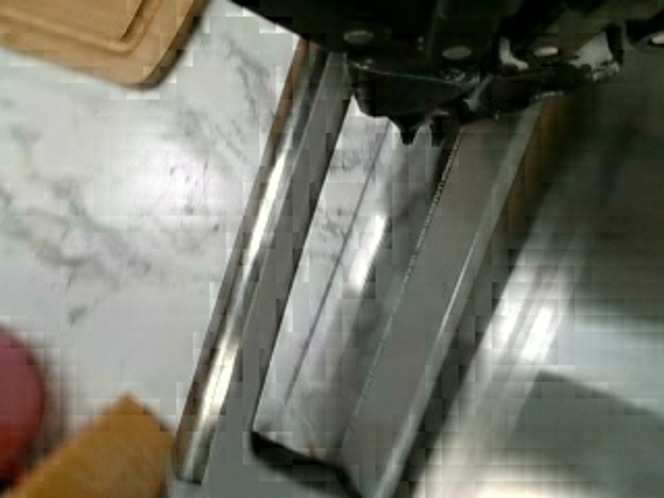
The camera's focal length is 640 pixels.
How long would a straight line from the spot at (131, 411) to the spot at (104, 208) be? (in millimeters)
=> Approximately 121 mm.
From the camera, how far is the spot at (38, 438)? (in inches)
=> Approximately 15.1 in.
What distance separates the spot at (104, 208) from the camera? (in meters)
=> Approximately 0.374 m.
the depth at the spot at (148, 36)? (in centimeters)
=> Approximately 34.6 cm.
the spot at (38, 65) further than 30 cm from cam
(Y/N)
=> Y.
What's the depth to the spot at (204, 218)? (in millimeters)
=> Approximately 376 mm.
